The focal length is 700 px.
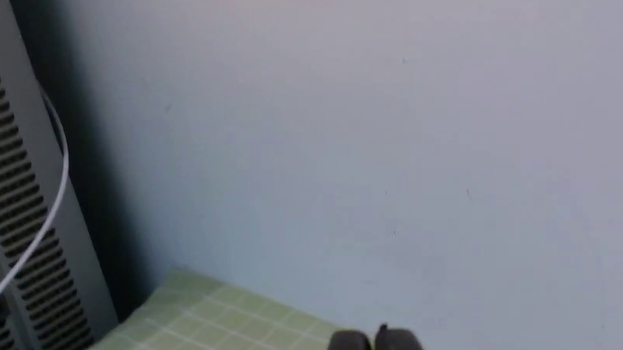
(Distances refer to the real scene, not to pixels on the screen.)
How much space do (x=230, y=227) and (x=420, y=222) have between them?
0.984ft

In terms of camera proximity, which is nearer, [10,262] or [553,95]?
[553,95]

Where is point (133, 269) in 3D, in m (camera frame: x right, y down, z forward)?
(-0.290, 0.154, 1.148)

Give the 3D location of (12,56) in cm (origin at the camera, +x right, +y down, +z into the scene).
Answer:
(-34.6, -13.8, 83.1)

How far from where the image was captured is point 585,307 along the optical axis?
63.2cm

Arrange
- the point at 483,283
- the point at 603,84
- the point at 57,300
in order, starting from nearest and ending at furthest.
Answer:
the point at 603,84 → the point at 483,283 → the point at 57,300

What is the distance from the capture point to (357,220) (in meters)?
0.760

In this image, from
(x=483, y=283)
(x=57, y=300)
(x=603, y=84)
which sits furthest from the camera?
(x=57, y=300)

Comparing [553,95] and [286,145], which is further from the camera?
[286,145]

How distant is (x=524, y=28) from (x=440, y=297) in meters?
0.316

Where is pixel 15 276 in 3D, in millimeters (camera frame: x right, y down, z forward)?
(-363, 126, 873)

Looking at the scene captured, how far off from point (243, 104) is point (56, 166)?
284mm

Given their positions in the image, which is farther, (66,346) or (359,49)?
(66,346)

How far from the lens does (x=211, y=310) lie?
0.940 meters

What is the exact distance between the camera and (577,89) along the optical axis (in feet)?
1.769

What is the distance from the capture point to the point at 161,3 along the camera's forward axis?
2.571 ft

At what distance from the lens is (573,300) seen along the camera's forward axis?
0.636 m

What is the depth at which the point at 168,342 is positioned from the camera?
34.83 inches

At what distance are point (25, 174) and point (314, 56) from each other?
0.412 meters

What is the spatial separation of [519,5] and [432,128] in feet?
0.473

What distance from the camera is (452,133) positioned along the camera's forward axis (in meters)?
0.629

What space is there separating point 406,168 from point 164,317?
0.431m

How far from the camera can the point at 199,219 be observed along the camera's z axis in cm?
94.5
